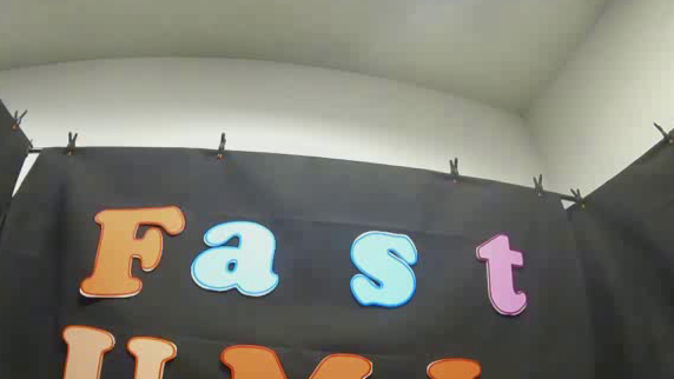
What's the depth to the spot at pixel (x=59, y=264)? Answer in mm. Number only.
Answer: 828
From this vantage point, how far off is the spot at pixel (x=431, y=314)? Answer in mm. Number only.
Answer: 911
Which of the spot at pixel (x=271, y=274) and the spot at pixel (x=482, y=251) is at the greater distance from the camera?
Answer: spot at pixel (x=482, y=251)
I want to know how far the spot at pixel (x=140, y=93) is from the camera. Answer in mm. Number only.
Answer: 2300
